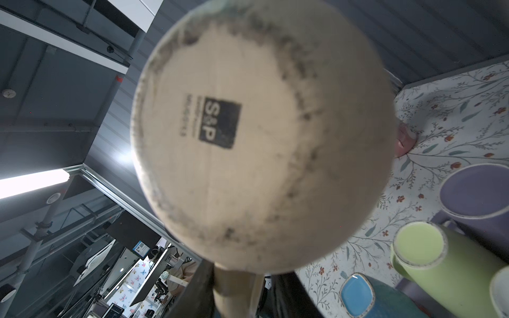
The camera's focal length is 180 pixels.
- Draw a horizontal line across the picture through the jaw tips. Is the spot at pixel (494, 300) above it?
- no
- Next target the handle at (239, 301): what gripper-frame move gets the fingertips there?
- 0.2 centimeters left, 0.2 centimeters down, 1.9 centimeters back
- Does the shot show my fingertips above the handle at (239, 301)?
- yes
